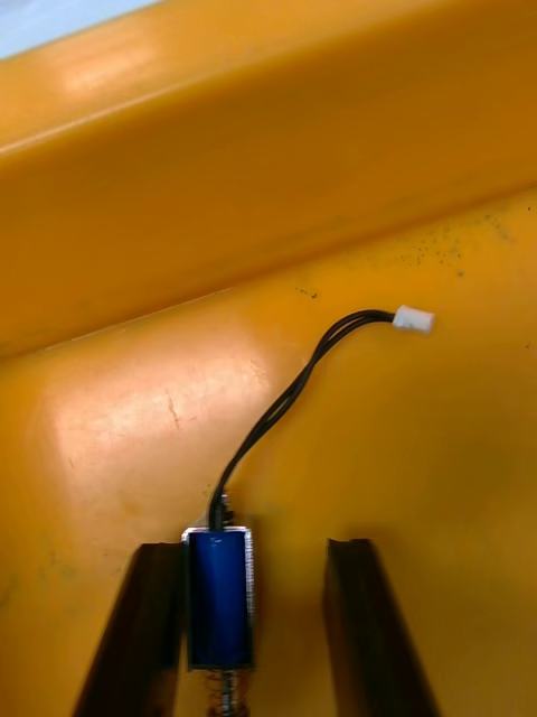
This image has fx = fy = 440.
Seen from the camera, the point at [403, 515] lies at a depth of 10.6 centimetres.
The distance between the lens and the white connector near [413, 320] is 11.2 centimetres.
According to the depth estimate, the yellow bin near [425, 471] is 10.7 centimetres from the camera.
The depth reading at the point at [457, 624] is 10.1 centimetres.
